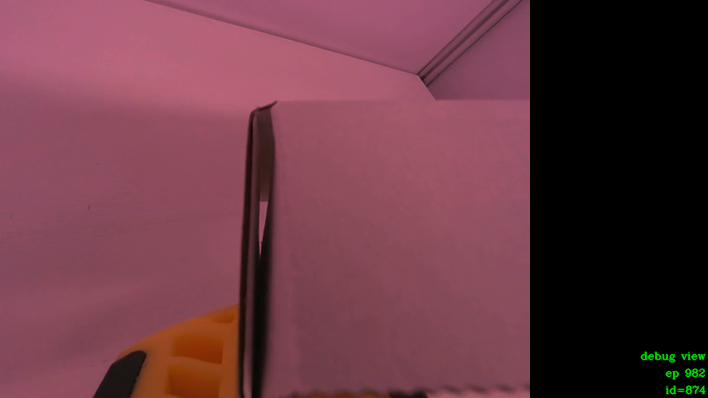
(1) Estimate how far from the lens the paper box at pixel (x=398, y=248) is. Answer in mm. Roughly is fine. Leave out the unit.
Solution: 57
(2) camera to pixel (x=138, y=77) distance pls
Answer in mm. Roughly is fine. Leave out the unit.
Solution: 304
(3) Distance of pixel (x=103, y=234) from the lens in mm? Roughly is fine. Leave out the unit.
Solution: 215
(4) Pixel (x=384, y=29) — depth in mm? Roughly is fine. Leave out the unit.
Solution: 575
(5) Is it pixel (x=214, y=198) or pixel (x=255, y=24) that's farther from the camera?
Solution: pixel (x=255, y=24)
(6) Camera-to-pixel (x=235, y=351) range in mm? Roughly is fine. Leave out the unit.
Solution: 68
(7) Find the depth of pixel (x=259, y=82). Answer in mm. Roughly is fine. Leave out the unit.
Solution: 397
